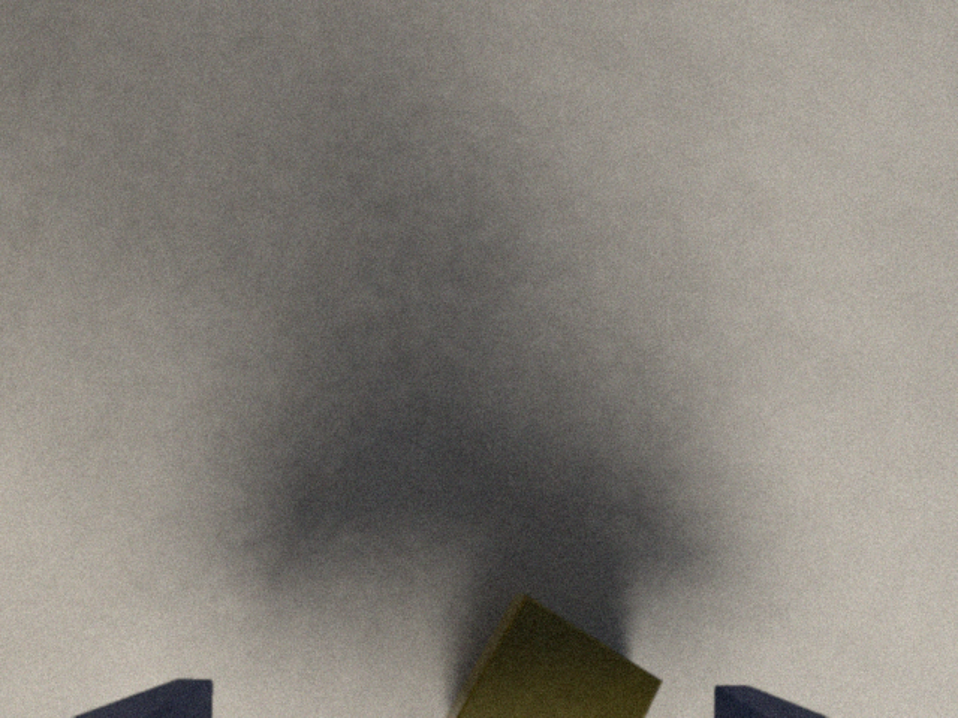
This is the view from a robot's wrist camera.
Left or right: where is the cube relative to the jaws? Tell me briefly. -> My answer: right.
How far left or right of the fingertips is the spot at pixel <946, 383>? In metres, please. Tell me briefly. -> From here, 0.123 meters right.
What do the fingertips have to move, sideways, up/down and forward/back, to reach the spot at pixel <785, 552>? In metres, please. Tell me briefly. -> 0.076 meters right, 0.015 meters up and 0.044 meters forward, gripper frame.
